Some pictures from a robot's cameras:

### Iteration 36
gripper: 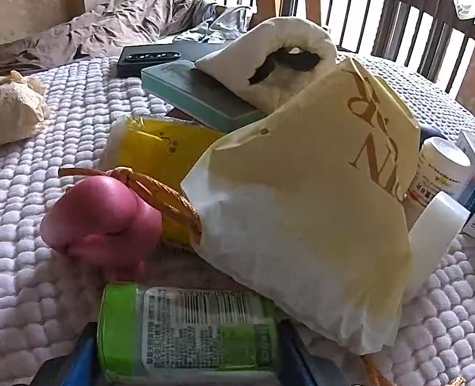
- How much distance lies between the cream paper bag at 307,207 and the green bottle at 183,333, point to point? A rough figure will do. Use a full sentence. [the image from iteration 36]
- Going straight from the cream paper bag at 307,207 to the green bottle at 183,333 covers 6 cm.
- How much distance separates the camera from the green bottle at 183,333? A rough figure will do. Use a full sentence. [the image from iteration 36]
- In camera coordinates, the green bottle at 183,333 has a depth of 9 cm.

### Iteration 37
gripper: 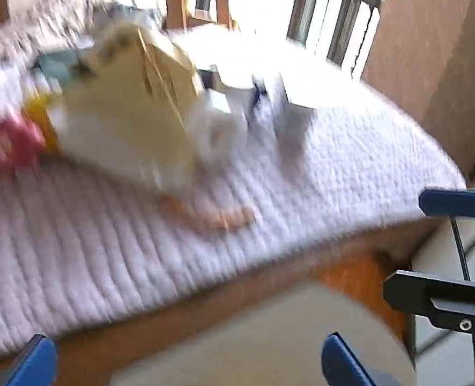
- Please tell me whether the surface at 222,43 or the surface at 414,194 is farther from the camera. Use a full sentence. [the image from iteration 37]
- Between the surface at 222,43 and the surface at 414,194, the greater distance from the camera belongs to the surface at 222,43.

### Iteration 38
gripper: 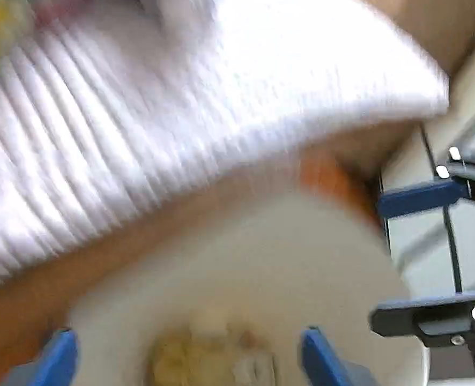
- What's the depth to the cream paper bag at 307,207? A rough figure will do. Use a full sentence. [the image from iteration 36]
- Relative to the camera, the cream paper bag at 307,207 sits at a depth of 11 cm.
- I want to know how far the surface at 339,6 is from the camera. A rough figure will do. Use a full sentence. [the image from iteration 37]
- The distance between the lens and the surface at 339,6 is 152 cm.
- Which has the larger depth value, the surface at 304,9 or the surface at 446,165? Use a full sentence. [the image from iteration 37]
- Between the surface at 304,9 and the surface at 446,165, the greater distance from the camera belongs to the surface at 304,9.
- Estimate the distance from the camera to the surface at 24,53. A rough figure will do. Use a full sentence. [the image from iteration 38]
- Measured from the camera, the surface at 24,53 is 16 cm away.
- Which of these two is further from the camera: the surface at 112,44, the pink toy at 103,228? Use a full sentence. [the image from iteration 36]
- Checking the surface at 112,44 against the pink toy at 103,228, the farther from the camera turns out to be the surface at 112,44.
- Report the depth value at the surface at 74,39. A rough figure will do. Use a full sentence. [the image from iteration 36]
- The surface at 74,39 sits 139 cm from the camera.
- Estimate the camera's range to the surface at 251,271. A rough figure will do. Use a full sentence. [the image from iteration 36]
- The surface at 251,271 has a depth from the camera of 10 cm.
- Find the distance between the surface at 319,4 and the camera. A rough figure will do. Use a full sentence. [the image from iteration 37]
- The depth of the surface at 319,4 is 168 cm.
